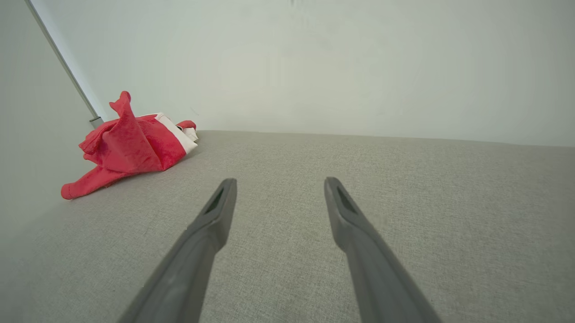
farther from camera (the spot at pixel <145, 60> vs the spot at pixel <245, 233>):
the spot at pixel <145, 60>
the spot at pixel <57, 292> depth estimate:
9.3 in
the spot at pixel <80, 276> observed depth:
9.6 in
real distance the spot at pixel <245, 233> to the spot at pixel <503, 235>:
9.6 in
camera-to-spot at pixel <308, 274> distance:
7.5 in
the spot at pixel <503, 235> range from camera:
7.4 in
